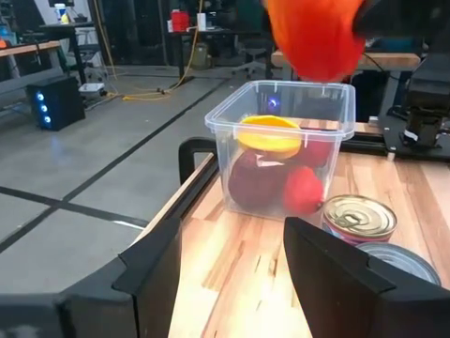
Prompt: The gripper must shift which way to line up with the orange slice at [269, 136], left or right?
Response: In the photo, the orange slice at [269, 136] is found to the right of the gripper.

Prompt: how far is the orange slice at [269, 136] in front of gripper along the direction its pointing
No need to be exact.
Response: Depth-wise, along the approach, the orange slice at [269, 136] lies in front of the fingers by 26 cm.

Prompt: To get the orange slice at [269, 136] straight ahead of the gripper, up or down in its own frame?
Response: For pointing at the orange slice at [269, 136], the required vertical shift in the gripper's own frame is down.

